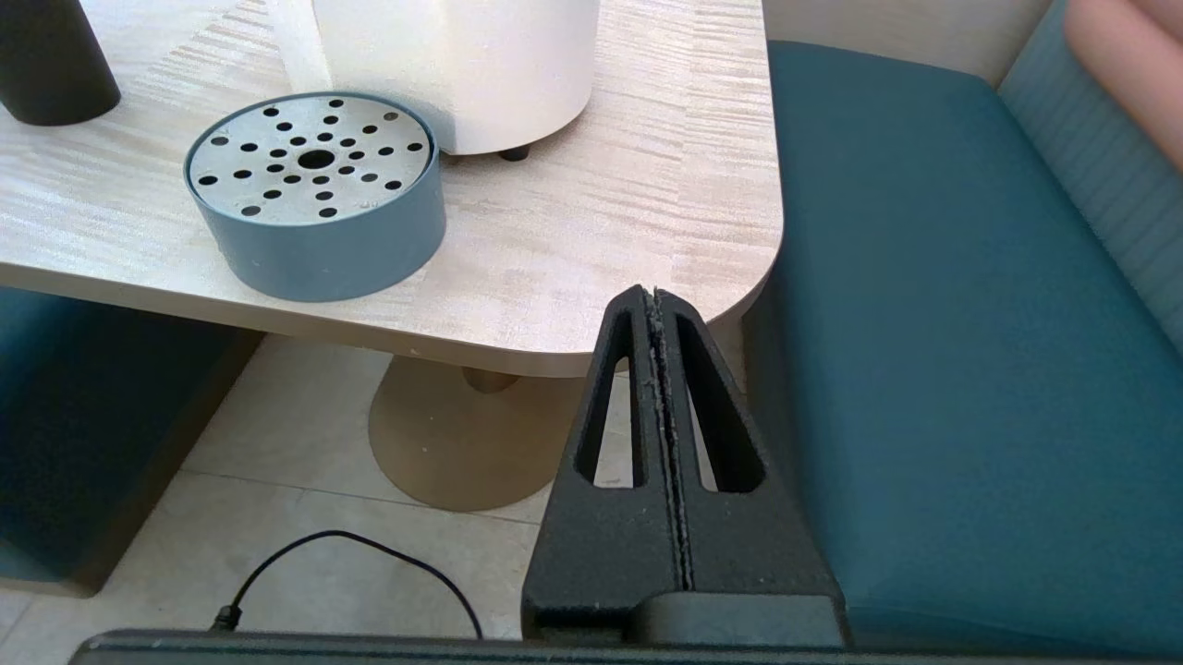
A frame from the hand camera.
Question: I'd like to know the width of the drip tray.
Answer: 10.7 centimeters

Question: Give me the range from the camera to the drip tray.
Answer: 27.6 centimeters

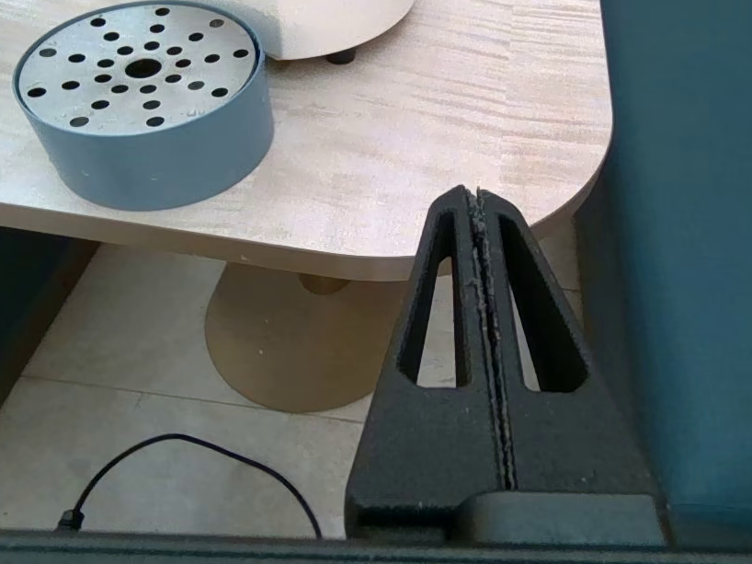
Question: I'd like to know the width of the round blue drip tray.
Answer: 10.9 centimeters

Question: Give me the range from the camera to the round blue drip tray.
Answer: 27.8 centimeters

